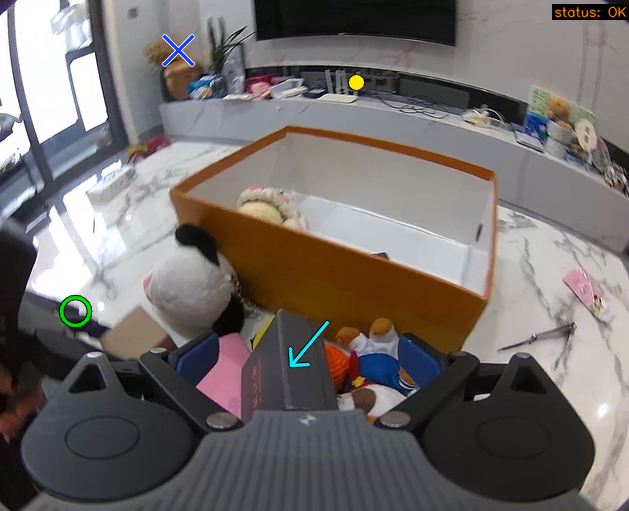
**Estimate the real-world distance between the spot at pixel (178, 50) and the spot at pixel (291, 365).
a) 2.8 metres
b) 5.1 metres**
a)

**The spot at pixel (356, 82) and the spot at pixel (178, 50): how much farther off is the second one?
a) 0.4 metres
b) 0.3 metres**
a)

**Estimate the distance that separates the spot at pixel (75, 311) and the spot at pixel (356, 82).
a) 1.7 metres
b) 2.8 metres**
a)

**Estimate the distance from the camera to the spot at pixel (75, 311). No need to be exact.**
0.2 metres

